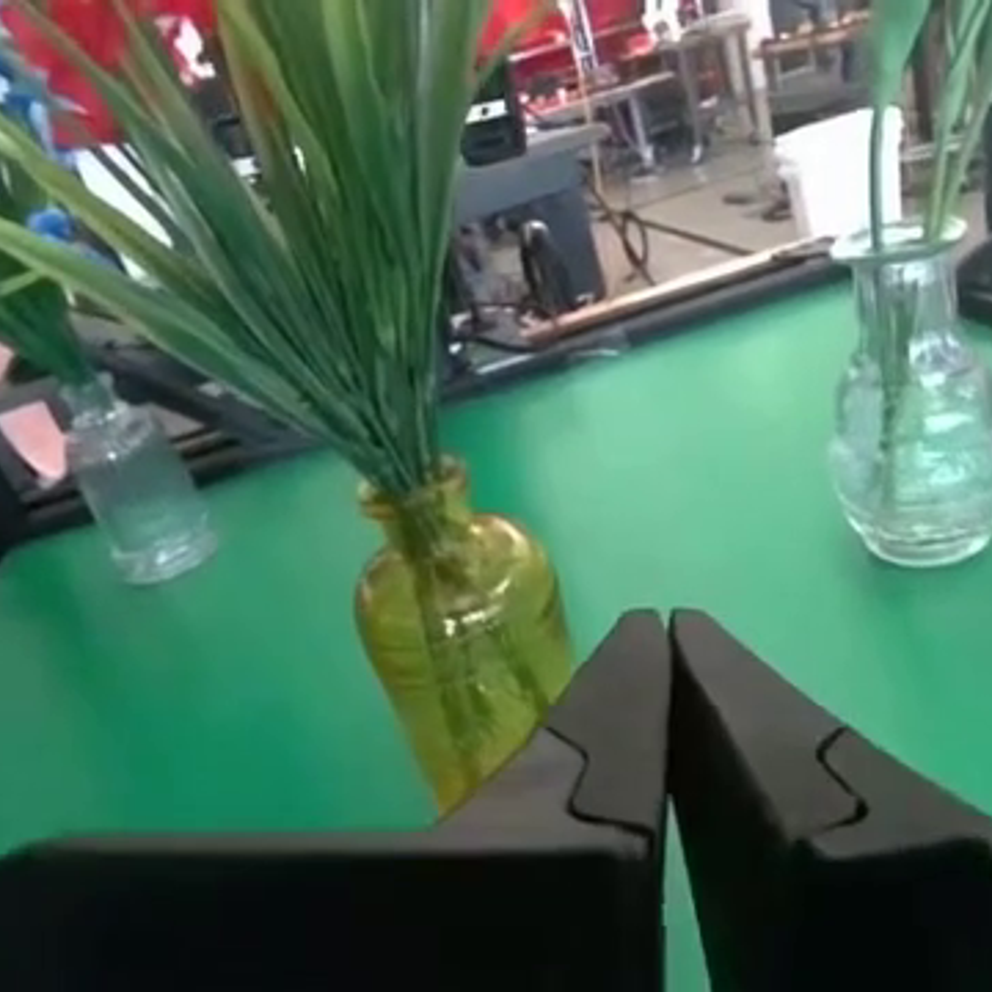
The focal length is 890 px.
### Say whether the amber vase is left of the gripper. Write 1 for yes and 0 for no.
1

### What distance along the pointing axis separates the jaws from the amber vase? Say it as you would aloud.
one hundred forty-five millimetres

